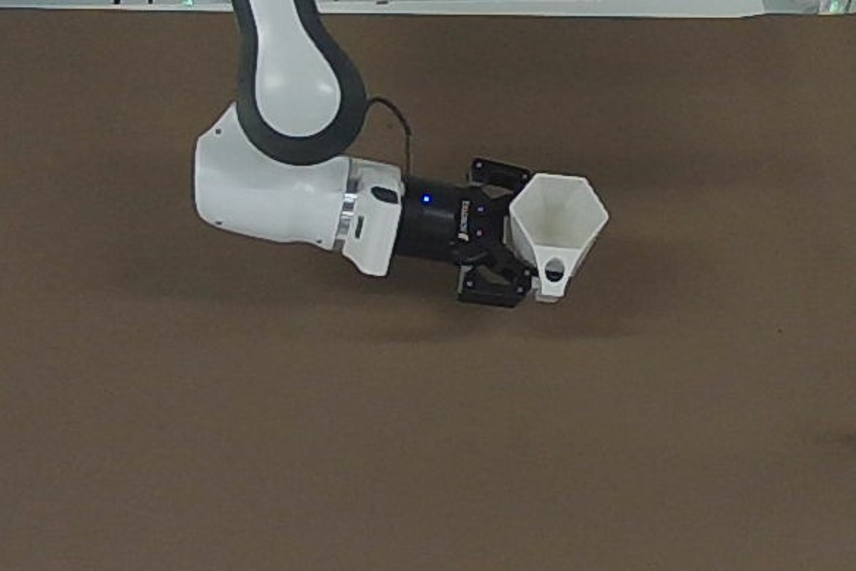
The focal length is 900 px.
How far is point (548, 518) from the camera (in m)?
0.853
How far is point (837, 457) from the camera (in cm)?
89.3
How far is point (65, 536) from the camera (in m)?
0.834
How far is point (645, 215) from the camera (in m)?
1.056
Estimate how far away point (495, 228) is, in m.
0.842
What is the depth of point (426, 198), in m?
0.808
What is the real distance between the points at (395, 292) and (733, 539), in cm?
42.2
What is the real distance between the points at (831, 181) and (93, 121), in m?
0.906
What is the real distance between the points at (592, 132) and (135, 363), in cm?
58.4
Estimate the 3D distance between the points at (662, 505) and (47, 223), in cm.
74.1
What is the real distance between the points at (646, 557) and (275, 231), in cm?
45.1
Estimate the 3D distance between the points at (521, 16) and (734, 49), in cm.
29.2
